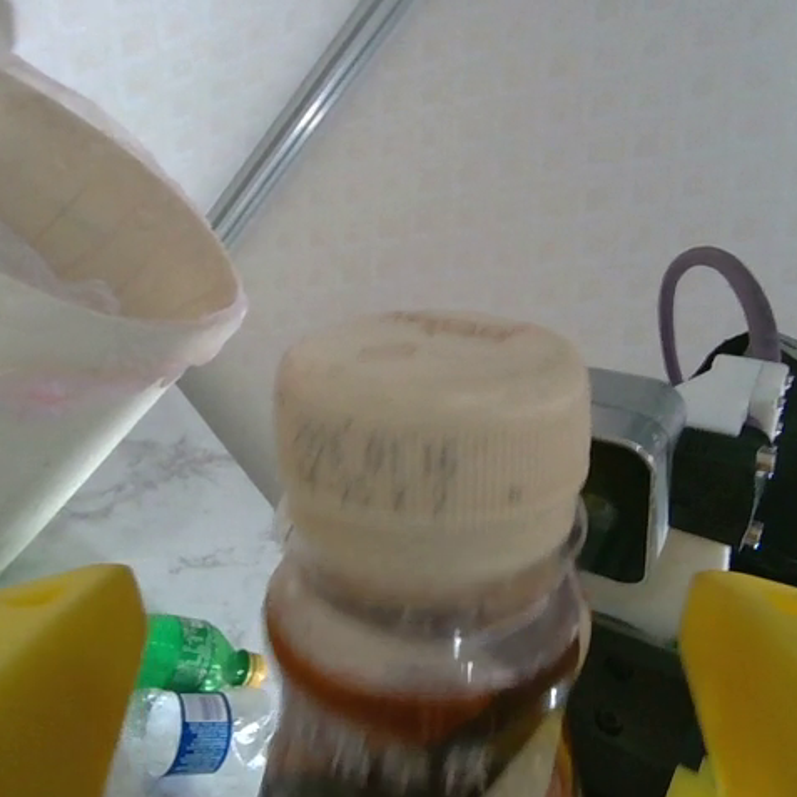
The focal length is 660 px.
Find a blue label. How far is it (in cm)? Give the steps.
Location: (204, 742)
Endpoints: (181, 734), (231, 734)
Apparent size = 231 - 181 = 50 px
True size: about 3.6 cm
Distance from the camera = focal length * true size / apparent size = 660 * 3.6 / 50 = 47.5 cm
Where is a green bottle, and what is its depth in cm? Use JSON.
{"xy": [191, 659], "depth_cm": 50.4}
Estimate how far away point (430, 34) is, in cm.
76.3
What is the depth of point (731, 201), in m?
0.62
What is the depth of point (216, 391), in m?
0.91
